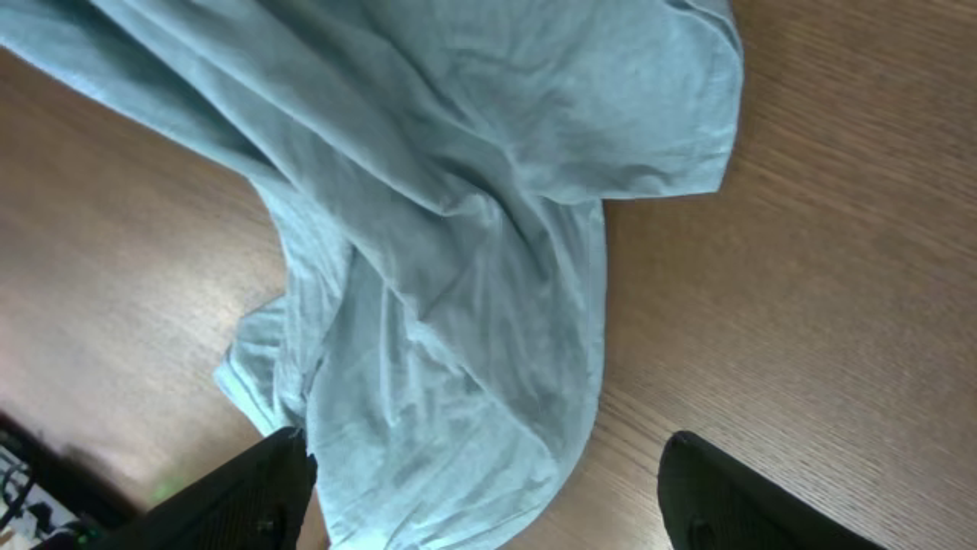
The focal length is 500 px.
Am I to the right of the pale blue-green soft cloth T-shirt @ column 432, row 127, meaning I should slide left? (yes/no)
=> Yes.
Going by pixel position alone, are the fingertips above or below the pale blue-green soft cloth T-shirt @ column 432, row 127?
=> Below.
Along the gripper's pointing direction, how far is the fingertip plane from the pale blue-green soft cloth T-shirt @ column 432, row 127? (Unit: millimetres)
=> Approx. 241 millimetres.
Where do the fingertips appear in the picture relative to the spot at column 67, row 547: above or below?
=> Above.
